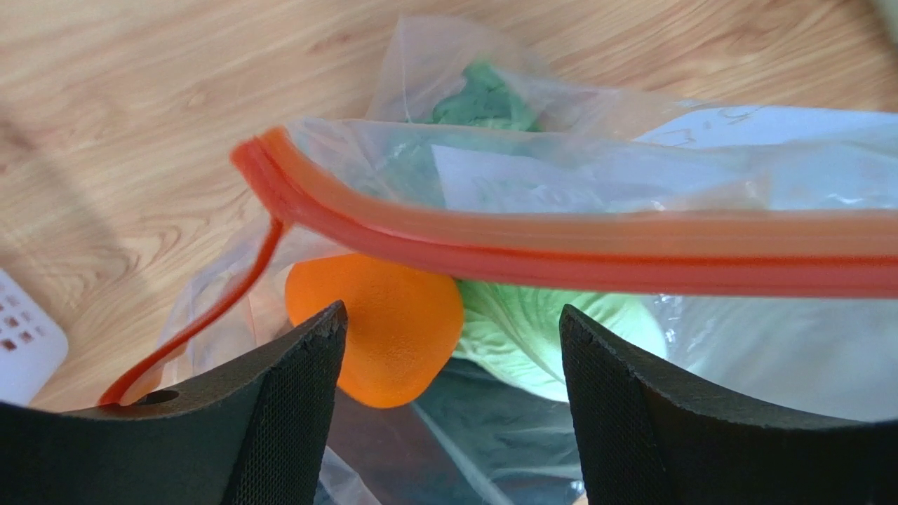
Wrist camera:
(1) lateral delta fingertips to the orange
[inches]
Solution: 0.7 inches left.
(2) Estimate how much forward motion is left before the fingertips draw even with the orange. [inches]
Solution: 0.4 inches.
